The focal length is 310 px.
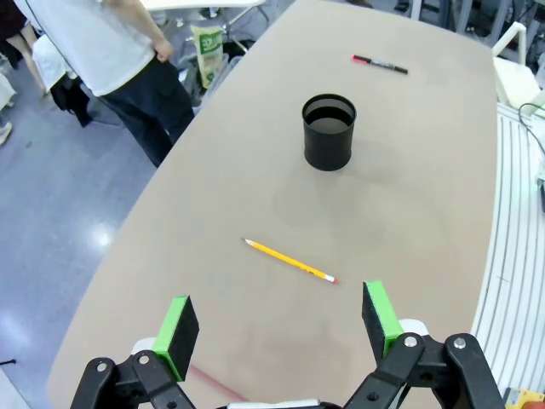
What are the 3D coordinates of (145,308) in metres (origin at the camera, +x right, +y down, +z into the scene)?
(-0.208, 0.153, 0.453)

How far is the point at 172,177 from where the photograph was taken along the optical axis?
1.813 feet

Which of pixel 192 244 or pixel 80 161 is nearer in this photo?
pixel 192 244

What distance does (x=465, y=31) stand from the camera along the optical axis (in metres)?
1.74

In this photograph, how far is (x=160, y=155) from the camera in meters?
1.47

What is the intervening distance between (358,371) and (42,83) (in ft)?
11.96

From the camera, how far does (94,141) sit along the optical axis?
199.8cm

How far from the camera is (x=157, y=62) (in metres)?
0.94

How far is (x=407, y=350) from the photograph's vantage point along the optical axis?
0.292ft

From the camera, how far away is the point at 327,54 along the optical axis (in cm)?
65.0

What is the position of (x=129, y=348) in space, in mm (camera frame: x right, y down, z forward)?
(-233, 217, 427)

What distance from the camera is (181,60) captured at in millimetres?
1946

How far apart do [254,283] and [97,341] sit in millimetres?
294

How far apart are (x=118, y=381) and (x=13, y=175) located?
119.47 inches

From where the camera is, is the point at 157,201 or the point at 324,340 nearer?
the point at 324,340

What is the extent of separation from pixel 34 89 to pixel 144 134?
278.0cm

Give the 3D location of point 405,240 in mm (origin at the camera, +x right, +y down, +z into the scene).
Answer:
(203, 43, 447)

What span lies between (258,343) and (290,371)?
60 millimetres

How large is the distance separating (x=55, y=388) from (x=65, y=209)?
5.736 ft

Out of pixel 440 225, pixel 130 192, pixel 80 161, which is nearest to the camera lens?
pixel 440 225

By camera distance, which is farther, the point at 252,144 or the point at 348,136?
the point at 252,144

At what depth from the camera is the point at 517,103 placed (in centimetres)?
78.6

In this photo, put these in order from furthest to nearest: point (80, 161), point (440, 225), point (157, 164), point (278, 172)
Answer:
point (80, 161) → point (157, 164) → point (278, 172) → point (440, 225)
